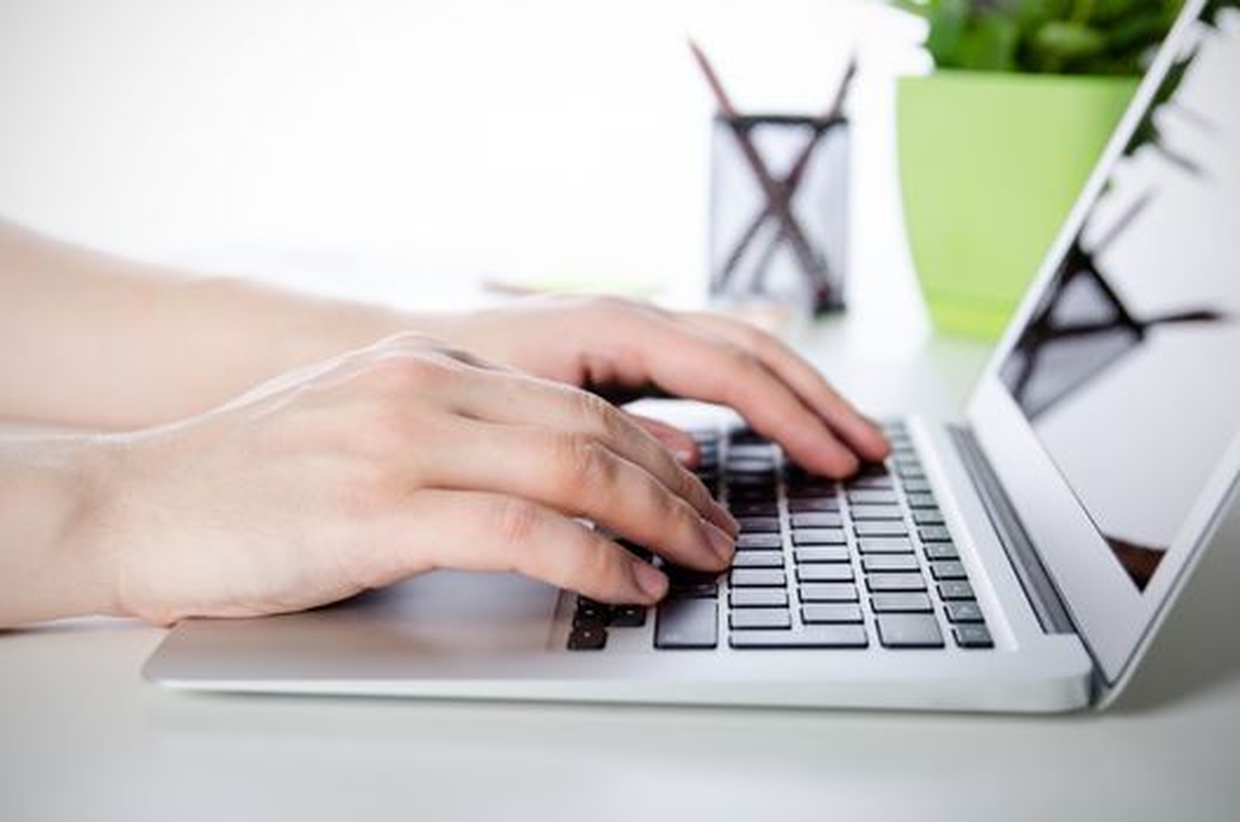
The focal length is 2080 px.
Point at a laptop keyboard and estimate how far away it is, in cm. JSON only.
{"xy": [809, 560], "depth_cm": 56.8}
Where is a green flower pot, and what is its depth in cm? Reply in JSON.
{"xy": [994, 182], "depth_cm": 88.2}
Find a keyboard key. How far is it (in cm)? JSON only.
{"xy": [804, 637], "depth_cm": 51.2}
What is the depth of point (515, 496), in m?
0.528
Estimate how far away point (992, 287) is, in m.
0.900
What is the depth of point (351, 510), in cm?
52.1
